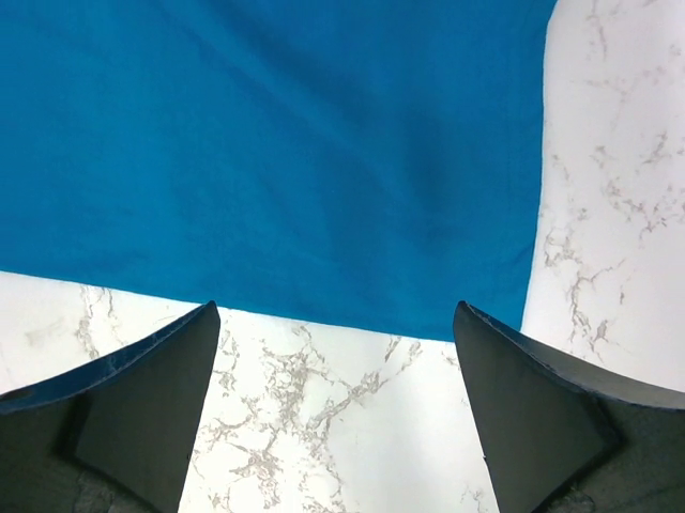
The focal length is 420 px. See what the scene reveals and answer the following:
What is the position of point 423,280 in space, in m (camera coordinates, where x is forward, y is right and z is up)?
(0.238, 0.047, -0.013)

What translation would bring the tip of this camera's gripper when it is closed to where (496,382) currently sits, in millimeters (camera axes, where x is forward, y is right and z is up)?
(-38, 43, -13)

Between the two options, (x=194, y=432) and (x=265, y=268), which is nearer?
(x=194, y=432)

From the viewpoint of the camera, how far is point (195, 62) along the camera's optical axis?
0.221 meters

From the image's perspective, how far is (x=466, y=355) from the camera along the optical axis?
0.449 feet

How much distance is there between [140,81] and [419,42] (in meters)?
0.150

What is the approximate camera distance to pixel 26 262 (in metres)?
0.249

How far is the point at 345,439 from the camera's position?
10.40 inches

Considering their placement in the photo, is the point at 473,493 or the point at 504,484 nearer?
the point at 504,484

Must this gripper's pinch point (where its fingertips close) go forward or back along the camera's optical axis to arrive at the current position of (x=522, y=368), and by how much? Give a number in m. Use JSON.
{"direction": "back", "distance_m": 0.055}

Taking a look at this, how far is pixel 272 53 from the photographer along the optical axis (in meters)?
0.217

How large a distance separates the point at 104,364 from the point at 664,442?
0.102 metres

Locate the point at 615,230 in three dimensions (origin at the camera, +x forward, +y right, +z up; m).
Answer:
(0.229, 0.152, 0.015)

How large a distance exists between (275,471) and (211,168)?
0.644 feet

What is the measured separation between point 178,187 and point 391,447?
0.204 m

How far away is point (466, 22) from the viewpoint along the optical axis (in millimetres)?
208

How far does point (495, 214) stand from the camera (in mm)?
227

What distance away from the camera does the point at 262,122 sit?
22.6 cm

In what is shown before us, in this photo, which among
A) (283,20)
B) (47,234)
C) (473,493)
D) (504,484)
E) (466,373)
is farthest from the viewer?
(473,493)

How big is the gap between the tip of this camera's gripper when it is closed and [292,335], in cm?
11.0

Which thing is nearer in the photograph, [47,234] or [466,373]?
[466,373]

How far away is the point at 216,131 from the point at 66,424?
0.189 meters

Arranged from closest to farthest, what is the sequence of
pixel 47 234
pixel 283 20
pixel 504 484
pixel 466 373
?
pixel 504 484
pixel 466 373
pixel 283 20
pixel 47 234

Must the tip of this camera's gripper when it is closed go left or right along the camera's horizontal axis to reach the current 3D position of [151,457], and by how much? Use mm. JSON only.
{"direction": "left", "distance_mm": 42}

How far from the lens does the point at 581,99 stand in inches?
8.53

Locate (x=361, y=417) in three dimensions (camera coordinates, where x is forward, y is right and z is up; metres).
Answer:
(0.260, 0.013, -0.100)

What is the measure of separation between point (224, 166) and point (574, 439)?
208mm
